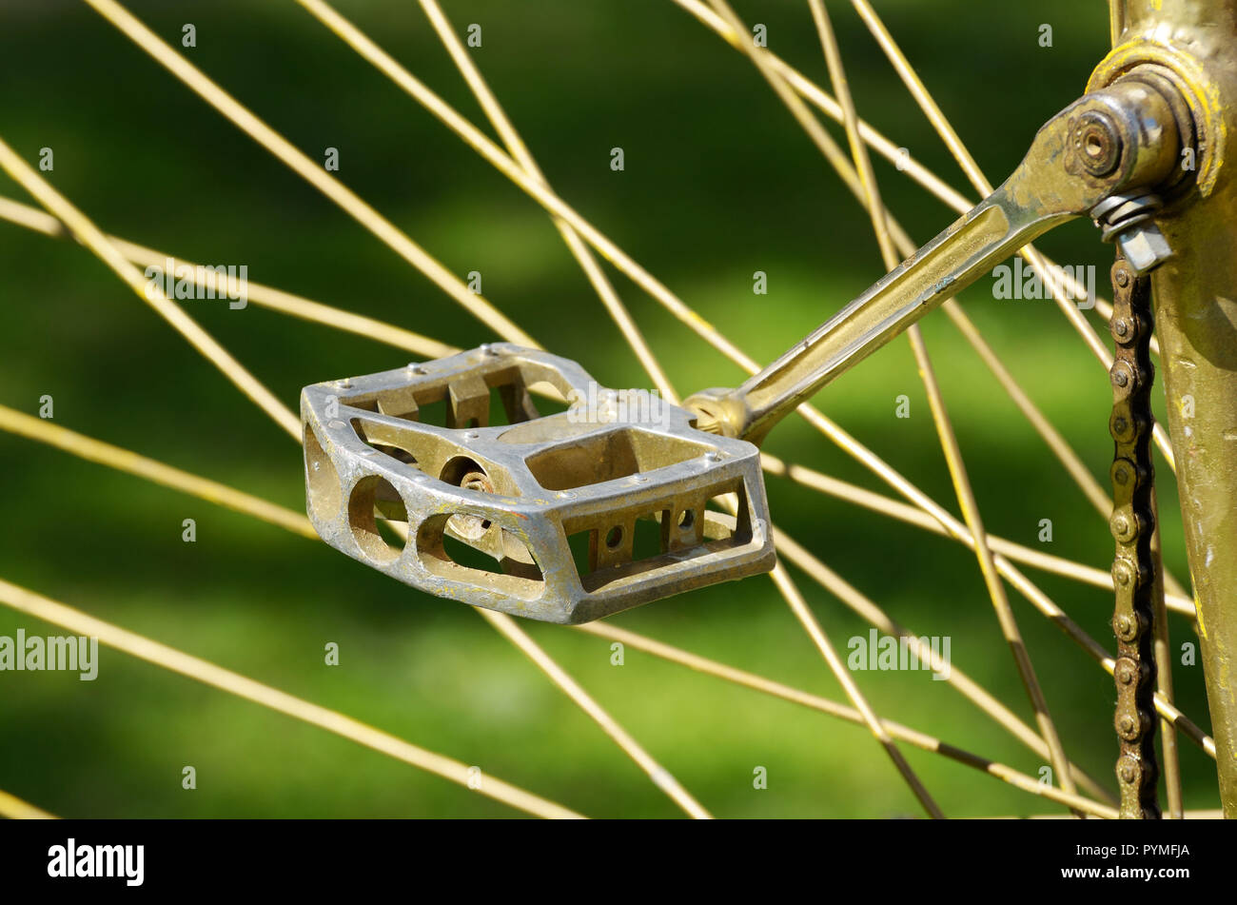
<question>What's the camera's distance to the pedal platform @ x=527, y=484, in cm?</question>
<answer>63.2</answer>
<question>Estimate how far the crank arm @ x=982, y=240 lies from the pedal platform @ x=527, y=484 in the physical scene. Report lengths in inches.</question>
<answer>4.6</answer>
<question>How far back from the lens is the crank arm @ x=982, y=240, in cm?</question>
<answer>61.7</answer>
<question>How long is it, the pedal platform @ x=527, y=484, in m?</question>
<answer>0.111</answer>
